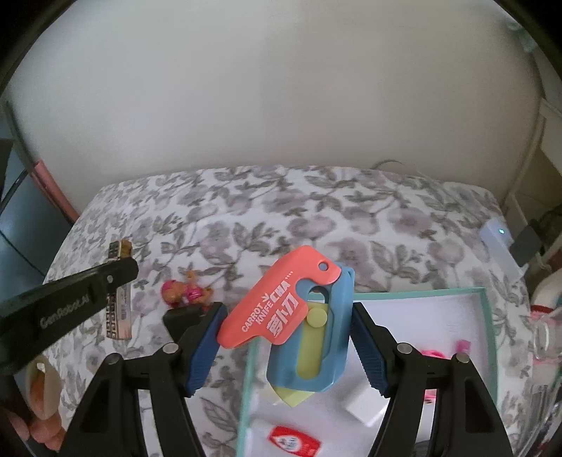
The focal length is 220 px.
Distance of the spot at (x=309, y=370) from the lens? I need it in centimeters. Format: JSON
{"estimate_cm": 9.1}
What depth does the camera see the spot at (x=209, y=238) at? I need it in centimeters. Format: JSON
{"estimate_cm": 34.0}
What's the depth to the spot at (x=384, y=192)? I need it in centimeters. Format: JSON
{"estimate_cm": 33.8}
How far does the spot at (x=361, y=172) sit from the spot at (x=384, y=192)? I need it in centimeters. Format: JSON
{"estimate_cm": 6.6}
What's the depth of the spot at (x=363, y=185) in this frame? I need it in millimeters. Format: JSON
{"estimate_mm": 355}
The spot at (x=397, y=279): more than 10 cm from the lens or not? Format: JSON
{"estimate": true}
